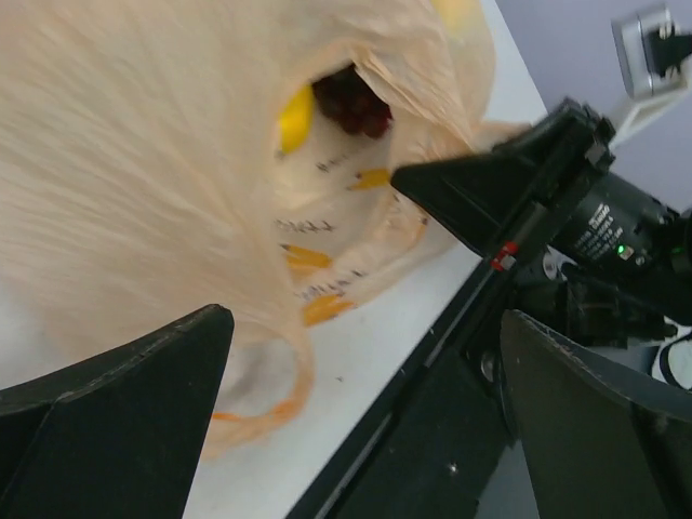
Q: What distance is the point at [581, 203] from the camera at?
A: Relative to the camera, the point at [581, 203] sits at a depth of 24.9 centimetres.
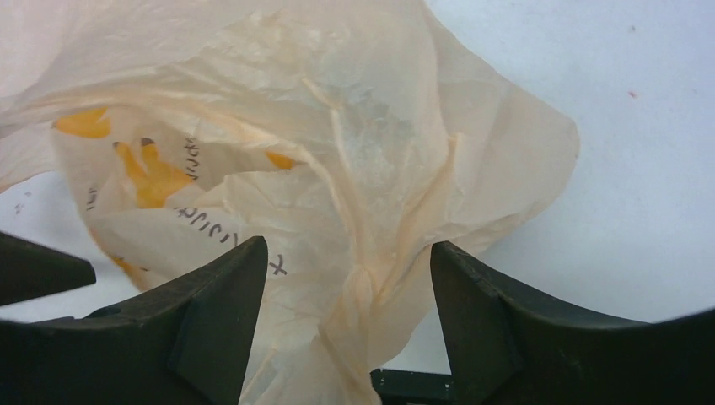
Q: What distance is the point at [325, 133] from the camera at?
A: Relative to the camera, the point at [325, 133] sits at a depth of 23.1 centimetres.
